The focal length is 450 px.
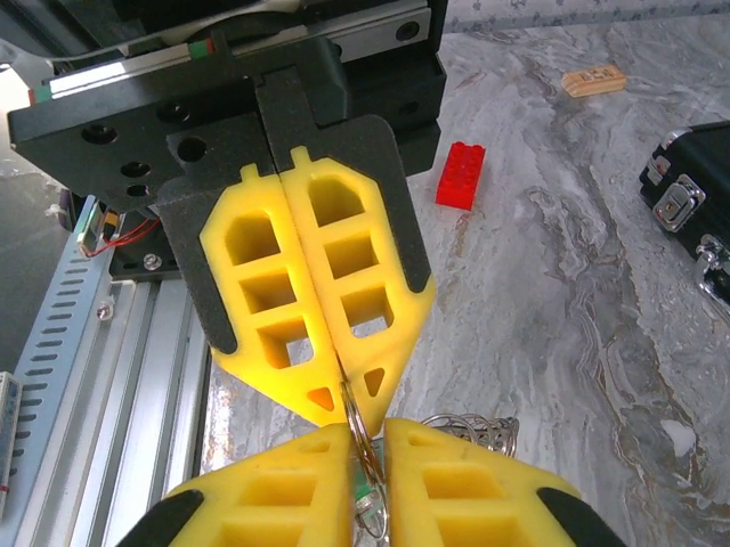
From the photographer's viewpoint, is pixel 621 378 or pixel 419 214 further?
pixel 419 214

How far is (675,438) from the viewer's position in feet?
0.882

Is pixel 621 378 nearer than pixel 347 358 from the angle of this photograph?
No

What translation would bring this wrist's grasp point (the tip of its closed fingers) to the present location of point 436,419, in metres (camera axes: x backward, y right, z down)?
(-0.179, 0.042, 0.054)

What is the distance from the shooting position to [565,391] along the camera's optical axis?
0.945 ft

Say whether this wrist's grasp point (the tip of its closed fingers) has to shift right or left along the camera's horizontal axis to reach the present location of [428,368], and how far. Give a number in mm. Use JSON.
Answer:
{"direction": "right", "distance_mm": 41}

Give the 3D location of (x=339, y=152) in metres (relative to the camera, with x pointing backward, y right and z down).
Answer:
(-0.095, -0.006, -0.026)

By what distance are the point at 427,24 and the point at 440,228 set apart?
0.267 m

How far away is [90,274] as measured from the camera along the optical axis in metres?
0.354

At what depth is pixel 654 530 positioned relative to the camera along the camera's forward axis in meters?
0.240

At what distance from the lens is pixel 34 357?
1.024ft

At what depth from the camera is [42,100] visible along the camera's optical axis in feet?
0.319

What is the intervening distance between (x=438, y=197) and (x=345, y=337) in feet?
1.012

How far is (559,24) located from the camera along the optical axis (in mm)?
632

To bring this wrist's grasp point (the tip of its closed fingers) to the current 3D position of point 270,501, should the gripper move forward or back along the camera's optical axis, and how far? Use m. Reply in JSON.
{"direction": "back", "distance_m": 0.021}

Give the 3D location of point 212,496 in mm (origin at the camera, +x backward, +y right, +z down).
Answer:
(-64, -22, 32)

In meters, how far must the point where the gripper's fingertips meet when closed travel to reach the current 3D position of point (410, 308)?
0.029

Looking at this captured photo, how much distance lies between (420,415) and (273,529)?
234 mm

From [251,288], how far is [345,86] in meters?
0.049

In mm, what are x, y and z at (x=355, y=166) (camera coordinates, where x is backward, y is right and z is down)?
(-96, -2, -23)

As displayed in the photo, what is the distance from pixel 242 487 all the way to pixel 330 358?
34mm

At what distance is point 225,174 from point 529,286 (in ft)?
0.948

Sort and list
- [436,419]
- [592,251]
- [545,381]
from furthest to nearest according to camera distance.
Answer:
[592,251], [545,381], [436,419]

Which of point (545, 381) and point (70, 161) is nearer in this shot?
point (70, 161)

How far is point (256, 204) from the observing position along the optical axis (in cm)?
9.3

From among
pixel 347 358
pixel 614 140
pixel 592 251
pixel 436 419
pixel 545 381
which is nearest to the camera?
pixel 347 358

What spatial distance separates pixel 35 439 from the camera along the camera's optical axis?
278 millimetres
